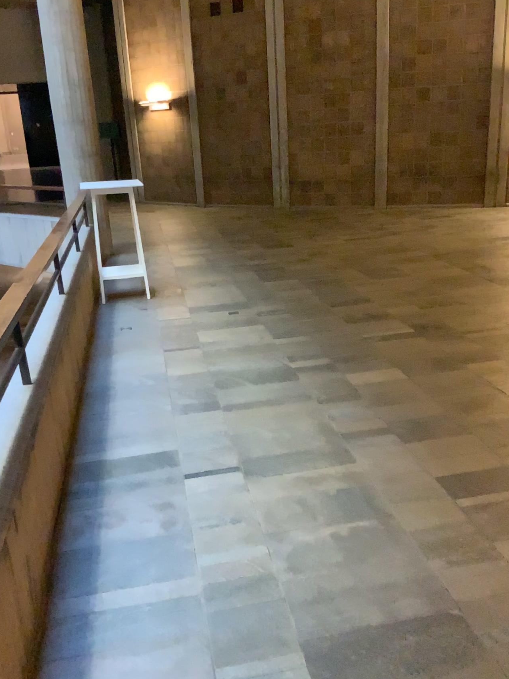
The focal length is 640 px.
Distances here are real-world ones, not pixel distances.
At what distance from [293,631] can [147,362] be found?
9.39 feet

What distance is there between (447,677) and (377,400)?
2.08 metres

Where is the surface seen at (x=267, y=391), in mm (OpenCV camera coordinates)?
(83, 347, 4230)

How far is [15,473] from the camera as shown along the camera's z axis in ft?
8.02

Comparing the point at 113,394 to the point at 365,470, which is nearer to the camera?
the point at 365,470

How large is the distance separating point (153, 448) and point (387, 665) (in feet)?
6.06

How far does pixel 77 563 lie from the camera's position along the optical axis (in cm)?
267

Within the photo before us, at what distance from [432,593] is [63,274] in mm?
3626

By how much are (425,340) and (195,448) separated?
87.8 inches

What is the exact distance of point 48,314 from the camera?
4.02 m

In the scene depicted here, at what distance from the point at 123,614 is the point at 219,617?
36 cm

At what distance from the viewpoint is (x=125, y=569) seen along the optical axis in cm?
263

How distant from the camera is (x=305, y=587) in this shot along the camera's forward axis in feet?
8.17

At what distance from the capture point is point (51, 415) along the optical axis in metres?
3.13

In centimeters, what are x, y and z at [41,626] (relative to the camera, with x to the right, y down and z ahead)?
(-76, 103, 232)

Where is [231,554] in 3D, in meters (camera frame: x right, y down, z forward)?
(-0.10, 0.90, 2.70)

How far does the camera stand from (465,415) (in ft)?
12.4

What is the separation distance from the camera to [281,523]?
2879 millimetres

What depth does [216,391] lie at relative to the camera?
4283mm
